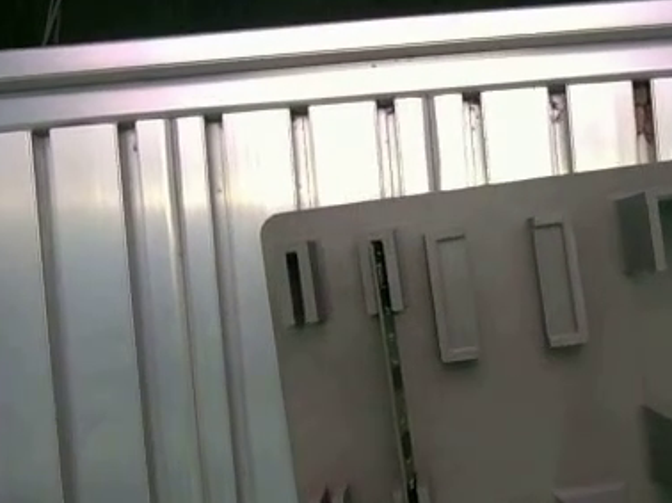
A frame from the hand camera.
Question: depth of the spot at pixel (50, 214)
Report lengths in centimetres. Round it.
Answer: 35 cm from the camera.

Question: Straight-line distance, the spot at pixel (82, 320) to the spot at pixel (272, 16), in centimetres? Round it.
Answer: It comes to 93 cm.

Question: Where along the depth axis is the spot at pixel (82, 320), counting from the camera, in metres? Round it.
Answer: Approximately 0.34 m.

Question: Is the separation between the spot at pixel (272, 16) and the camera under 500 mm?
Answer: nope

